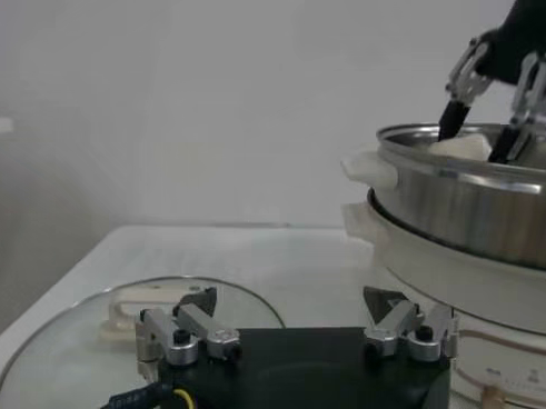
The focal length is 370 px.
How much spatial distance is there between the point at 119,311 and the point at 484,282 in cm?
33.9

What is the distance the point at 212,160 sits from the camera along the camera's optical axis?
0.67m

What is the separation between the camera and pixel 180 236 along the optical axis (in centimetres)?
66.3

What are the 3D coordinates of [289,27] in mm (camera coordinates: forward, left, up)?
(600, -27, 291)

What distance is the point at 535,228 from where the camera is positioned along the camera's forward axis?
9.91 inches

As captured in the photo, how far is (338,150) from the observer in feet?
2.18

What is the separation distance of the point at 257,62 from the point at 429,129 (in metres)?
0.31

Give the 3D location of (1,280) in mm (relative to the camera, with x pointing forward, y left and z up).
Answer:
(765, 576, -162)

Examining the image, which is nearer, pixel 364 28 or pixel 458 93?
pixel 458 93

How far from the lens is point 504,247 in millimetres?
266

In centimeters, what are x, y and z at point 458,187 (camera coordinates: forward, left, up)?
(27.6, -14.1, 1.3)

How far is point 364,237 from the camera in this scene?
367 millimetres

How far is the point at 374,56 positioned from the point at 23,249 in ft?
2.53

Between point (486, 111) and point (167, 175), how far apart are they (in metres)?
0.58

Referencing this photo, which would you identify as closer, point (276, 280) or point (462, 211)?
point (462, 211)

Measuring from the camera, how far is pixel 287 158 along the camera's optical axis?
67.0 cm

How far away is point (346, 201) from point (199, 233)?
0.28 m

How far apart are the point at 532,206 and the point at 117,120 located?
2.069 feet

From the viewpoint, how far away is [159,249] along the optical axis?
0.61 meters

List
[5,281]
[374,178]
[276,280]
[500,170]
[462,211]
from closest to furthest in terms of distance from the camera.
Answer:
1. [500,170]
2. [462,211]
3. [374,178]
4. [276,280]
5. [5,281]

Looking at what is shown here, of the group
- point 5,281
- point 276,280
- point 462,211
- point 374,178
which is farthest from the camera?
point 5,281

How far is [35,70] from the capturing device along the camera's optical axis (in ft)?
2.06
